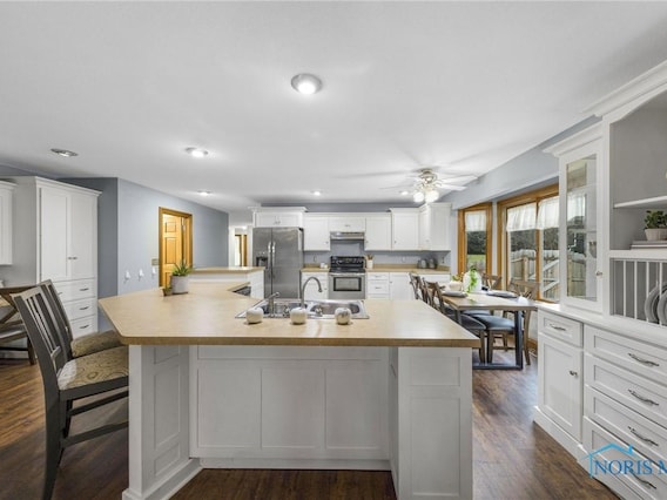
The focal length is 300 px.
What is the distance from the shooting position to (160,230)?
5383 mm

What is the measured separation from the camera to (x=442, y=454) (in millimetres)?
1485

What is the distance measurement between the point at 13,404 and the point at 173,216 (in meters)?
3.92

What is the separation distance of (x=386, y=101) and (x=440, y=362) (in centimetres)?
168

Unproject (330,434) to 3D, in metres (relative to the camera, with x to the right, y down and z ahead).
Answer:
(-0.02, 1.07, 1.76)

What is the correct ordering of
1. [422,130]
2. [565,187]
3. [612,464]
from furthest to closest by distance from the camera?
1. [422,130]
2. [565,187]
3. [612,464]

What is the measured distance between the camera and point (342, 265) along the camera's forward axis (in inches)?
240

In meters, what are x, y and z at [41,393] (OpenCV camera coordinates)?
(-2.60, 1.28, 2.75)

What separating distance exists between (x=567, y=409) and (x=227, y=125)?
318 centimetres

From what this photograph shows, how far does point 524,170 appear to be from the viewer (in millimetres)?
3132

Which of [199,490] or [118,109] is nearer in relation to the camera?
[199,490]

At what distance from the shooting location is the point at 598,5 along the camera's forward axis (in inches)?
48.8

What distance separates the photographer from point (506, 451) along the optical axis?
198 cm

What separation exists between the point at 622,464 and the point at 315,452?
1.64 m

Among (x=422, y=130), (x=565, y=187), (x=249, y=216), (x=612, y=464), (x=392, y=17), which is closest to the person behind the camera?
(x=392, y=17)

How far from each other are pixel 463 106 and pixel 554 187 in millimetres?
2251

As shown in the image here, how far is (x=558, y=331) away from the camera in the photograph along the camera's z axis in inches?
80.9

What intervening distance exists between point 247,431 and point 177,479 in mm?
415

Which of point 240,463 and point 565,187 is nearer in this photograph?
point 240,463

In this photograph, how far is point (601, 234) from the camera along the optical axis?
181 centimetres

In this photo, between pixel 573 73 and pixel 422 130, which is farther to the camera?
pixel 422 130

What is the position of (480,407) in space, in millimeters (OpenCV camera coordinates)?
(1226, 1314, 2513)

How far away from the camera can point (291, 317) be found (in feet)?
5.55
